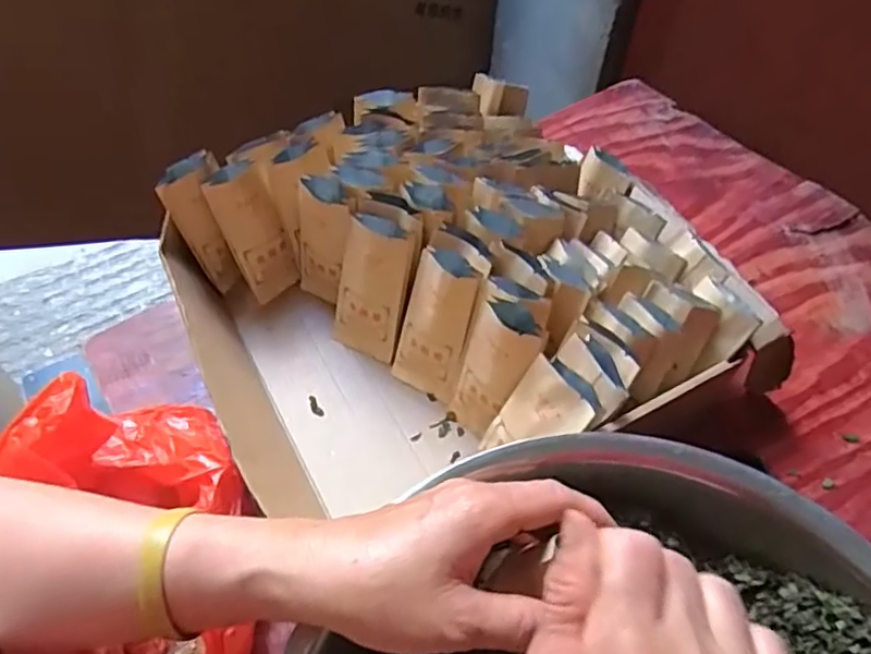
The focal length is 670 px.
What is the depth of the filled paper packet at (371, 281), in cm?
48.9
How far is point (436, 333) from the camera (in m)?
0.466
